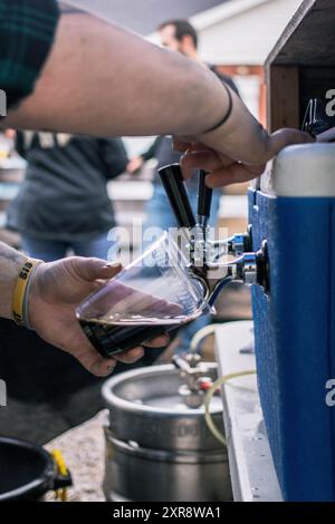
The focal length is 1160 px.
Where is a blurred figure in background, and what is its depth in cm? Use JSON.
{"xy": [165, 154], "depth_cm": 394.7}
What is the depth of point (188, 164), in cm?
175.0
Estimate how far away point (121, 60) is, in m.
1.427
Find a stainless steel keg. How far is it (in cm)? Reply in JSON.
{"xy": [161, 440], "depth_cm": 240.7}
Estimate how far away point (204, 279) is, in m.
1.672
